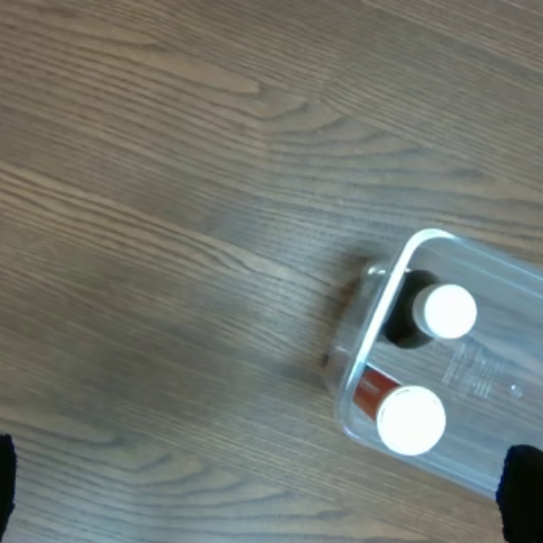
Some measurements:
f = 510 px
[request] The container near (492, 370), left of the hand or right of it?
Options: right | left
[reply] right
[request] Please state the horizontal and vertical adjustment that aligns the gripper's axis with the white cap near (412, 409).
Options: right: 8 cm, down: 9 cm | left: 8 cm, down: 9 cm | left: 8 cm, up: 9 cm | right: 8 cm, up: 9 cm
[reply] right: 8 cm, down: 9 cm
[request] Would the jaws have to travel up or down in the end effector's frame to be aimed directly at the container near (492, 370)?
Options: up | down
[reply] down
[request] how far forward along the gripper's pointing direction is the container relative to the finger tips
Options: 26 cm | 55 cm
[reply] 26 cm
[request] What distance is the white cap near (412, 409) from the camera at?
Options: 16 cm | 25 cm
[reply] 25 cm
